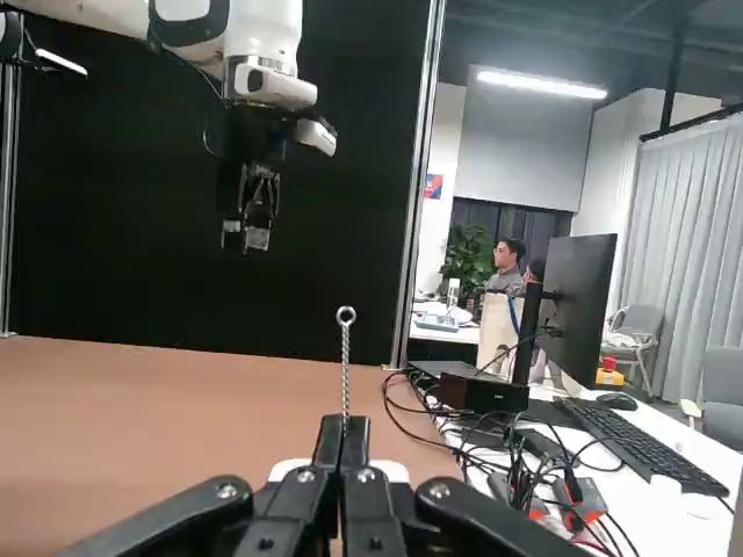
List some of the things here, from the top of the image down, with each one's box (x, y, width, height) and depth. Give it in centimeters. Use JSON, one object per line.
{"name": "black computer monitor", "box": [536, 234, 80, 155], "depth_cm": 104.1}
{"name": "yellow object", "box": [596, 368, 29, 18], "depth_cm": 145.6}
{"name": "black box", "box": [435, 372, 94, 42], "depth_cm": 101.0}
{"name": "black computer mouse", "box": [597, 392, 40, 19], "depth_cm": 127.8}
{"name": "black computer keyboard", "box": [555, 398, 174, 99], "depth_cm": 88.7}

